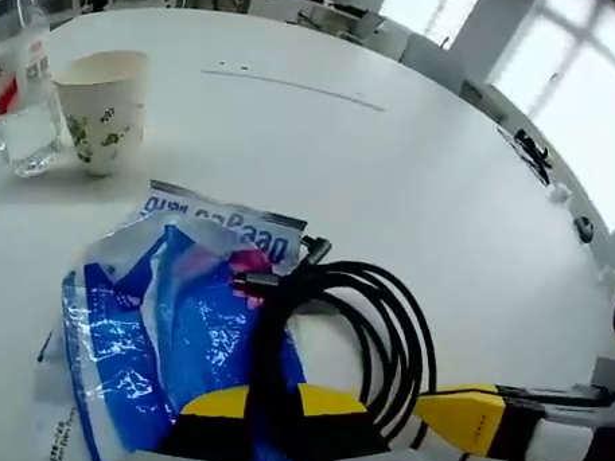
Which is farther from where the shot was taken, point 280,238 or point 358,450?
point 280,238

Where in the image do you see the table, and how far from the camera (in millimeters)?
[373,144], 332 millimeters

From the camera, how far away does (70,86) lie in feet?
0.34

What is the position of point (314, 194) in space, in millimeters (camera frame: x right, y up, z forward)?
(6, 30, 231)

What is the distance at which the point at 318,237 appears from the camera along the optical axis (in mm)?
190

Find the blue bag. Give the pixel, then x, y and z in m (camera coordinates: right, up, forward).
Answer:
(152, 346), at (-0.065, -0.048, 0.100)

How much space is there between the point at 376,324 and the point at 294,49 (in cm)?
56.7

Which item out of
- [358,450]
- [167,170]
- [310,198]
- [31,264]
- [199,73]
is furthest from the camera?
[199,73]

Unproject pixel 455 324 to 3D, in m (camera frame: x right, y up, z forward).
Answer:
(0.127, -0.074, 0.206)

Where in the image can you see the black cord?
[357,324]

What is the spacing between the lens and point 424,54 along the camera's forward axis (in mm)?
1373

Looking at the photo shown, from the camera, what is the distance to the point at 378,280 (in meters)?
0.18

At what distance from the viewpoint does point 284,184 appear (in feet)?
0.74

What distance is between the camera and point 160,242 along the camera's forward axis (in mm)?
123

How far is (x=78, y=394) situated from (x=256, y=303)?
0.10 metres

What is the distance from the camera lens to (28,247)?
115mm

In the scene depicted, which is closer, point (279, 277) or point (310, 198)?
point (279, 277)

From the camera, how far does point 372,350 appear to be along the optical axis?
0.16 m

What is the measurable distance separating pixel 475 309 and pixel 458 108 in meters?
0.86

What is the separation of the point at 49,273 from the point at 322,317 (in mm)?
171
